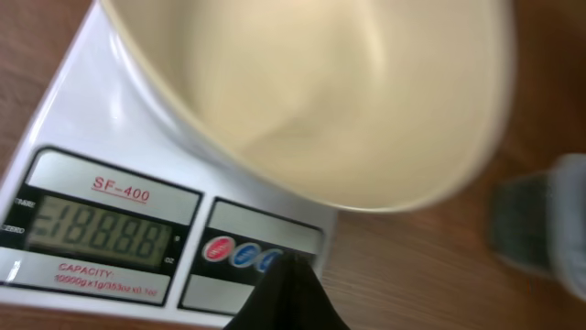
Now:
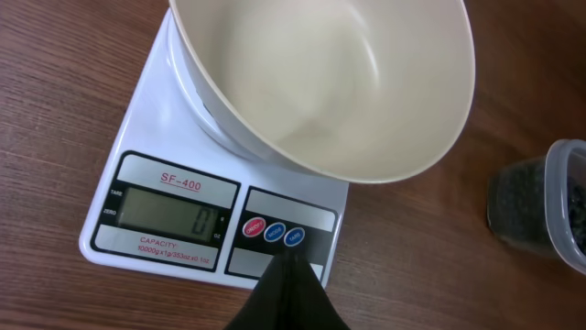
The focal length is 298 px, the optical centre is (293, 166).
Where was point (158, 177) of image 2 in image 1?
[90, 182]
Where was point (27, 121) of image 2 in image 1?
out of view
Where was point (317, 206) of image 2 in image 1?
[300, 223]
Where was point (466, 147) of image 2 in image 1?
hidden
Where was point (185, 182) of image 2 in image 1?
[128, 191]
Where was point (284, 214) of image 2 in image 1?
[258, 233]
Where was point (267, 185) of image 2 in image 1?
[239, 196]
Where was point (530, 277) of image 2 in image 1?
[525, 298]
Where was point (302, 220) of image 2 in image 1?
[281, 240]
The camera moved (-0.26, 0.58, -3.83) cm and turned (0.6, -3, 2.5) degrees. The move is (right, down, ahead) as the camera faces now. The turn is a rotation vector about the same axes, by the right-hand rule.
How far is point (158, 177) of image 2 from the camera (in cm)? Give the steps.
Match in image 1: (90, 182)
Lens distortion: small
Without the rotation = (90, 182) rotated by (-0.6, 3, -2.5) degrees = (113, 193)
Parallax in x = 113 - 158 = -45 px
Pixels from centre = 113 - 293 = -180 px
Depth = (focal length * move right - pixels from centre * move ahead) / parallax = (298 * (-0.26) - (-180) * (-3.83)) / (-45) = (-77.48 - 689.4) / (-45) = -766.88 / (-45) = 17.0 cm
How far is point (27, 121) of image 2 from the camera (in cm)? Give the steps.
Match in image 1: out of view, so can't triangulate
Depth ≈ 16.3 cm
